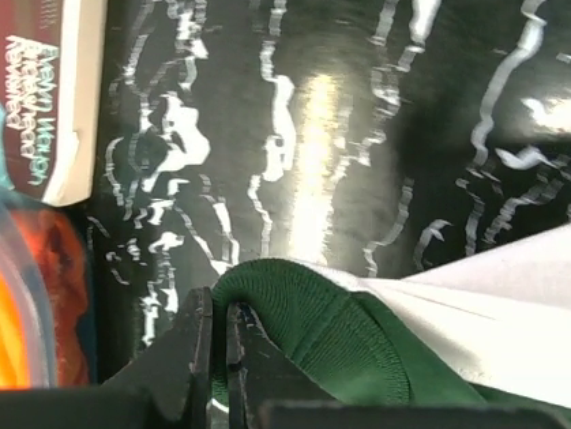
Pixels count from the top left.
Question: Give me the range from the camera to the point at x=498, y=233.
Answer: about 9.9in

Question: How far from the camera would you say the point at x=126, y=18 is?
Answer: about 10.6in

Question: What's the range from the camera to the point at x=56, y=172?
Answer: about 11.0in

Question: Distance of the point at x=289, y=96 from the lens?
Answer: about 10.2in

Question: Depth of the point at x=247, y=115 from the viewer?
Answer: about 10.5in

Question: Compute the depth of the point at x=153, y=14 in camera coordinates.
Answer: about 10.4in

